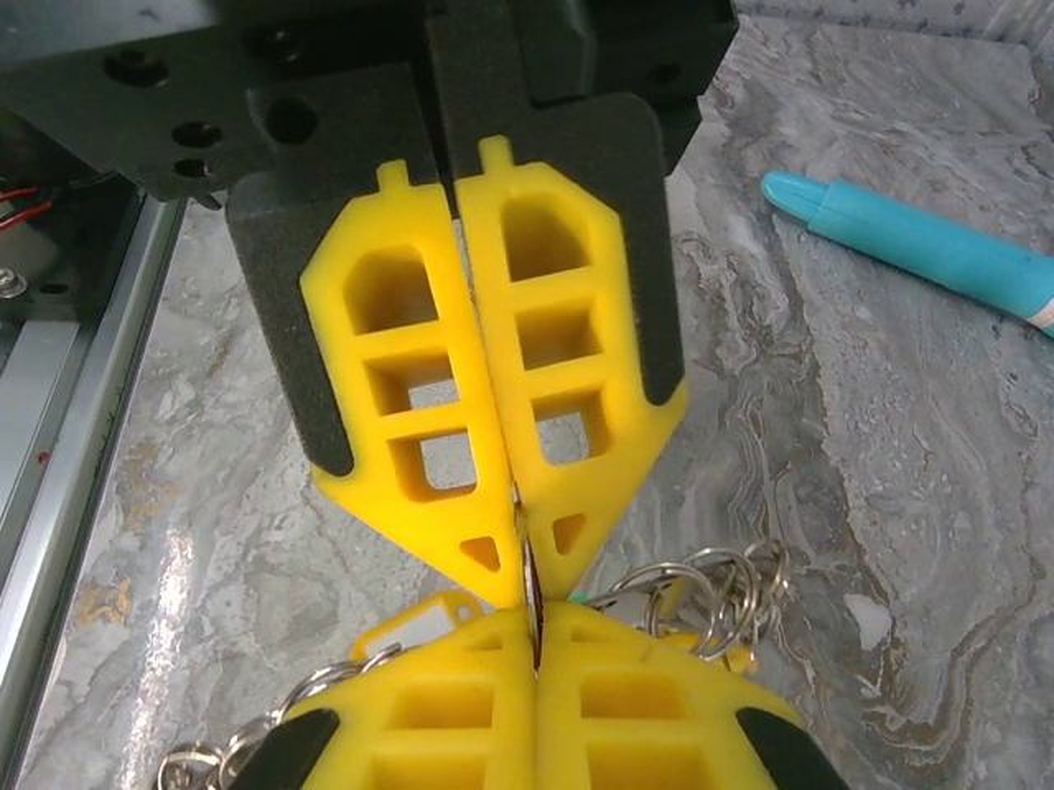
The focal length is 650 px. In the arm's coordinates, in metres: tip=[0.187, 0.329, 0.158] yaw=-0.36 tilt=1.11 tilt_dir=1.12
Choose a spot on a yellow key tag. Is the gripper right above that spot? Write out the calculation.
Yellow key tag: at (448, 609)
Spot straight below the gripper: (461, 776)
Offset right in the image: about -0.007 m
Offset up in the image: about 0.051 m
Image right, in the arm's axes = (cos(yaw), sin(yaw)) = (cos(-0.36), sin(-0.36)) = (0.936, -0.352)
Image up, in the arm's axes = (-sin(yaw), cos(yaw)) = (0.352, 0.936)
Move = offset right * image right + offset up * image up = -0.007 * (0.936, -0.352) + 0.051 * (0.352, 0.936) = (0.011, 0.050) m
New position = tip + move = (0.187, 0.329) + (0.011, 0.050) = (0.198, 0.379) m
Length of the move = sqrt(0.011^2 + 0.050^2) = 0.051 m
Lined up (within 0.02 m)? 0.051 >= 0.02, so no
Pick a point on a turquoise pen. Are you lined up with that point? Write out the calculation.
Turquoise pen: at (982, 267)
Spot straight below the gripper: (461, 776)
Offset right in the image: about 0.273 m
Offset up in the image: about 0.241 m
Image right, in the arm's axes = (cos(yaw), sin(yaw)) = (cos(-0.36), sin(-0.36)) = (0.936, -0.352)
Image up, in the arm's axes = (-sin(yaw), cos(yaw)) = (0.352, 0.936)
Move = offset right * image right + offset up * image up = 0.273 * (0.936, -0.352) + 0.241 * (0.352, 0.936) = (0.340, 0.129) m
New position = tip + move = (0.187, 0.329) + (0.340, 0.129) = (0.527, 0.458) m
Length of the move = sqrt(0.340^2 + 0.129^2) = 0.364 m
Lined up (within 0.02 m)? 0.364 >= 0.02, so no
